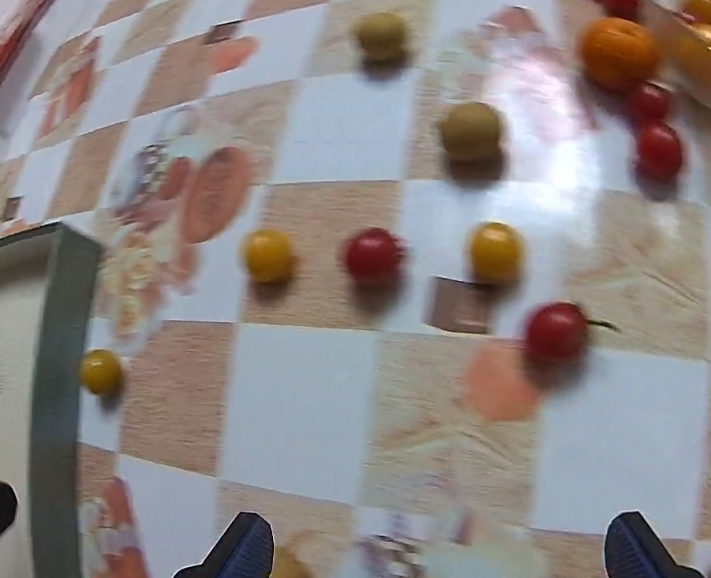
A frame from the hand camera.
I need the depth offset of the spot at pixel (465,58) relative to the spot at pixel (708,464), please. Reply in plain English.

About 3.4 inches further away.

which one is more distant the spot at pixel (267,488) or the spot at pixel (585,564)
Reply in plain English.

I think the spot at pixel (267,488).

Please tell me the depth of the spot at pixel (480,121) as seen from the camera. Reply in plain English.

The depth is 7.0 inches.

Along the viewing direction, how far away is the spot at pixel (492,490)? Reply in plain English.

Estimated at 6.0 inches.

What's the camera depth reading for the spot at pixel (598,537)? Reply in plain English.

I'd estimate 5.4 inches.

